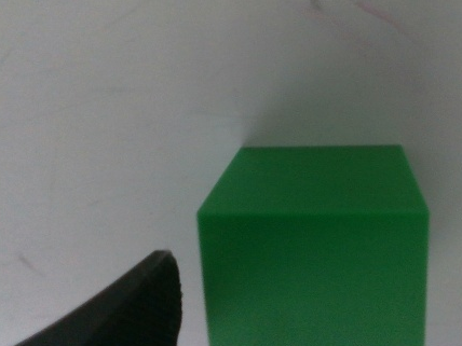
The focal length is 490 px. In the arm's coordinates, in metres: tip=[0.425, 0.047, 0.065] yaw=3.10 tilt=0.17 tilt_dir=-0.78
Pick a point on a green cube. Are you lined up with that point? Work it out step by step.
Green cube: pixel (313, 246)
Going straight down, the gripper lands at: (328, 286)
Offset right in the image ≈ -0.003 m
Offset up in the image ≈ 0.010 m
Image right, in the arm's axes = (cos(yaw), sin(yaw)) = (cos(3.10), sin(3.10)) = (-0.999, 0.042)
Image up, in the arm's axes = (-sin(yaw), cos(yaw)) = (-0.042, -0.999)
Move = offset right * image right + offset up * image up = -0.003 * (-0.999, 0.042) + 0.010 * (-0.042, -0.999) = (0.003, -0.010) m
New position = tip + move = (0.425, 0.047) + (0.003, -0.010) = (0.428, 0.037) m
Length of the move = sqrt(0.003^2 + (-0.010)^2) = 0.010 m
Lined up (within 0.02 m)? 0.010 < 0.02, so yes
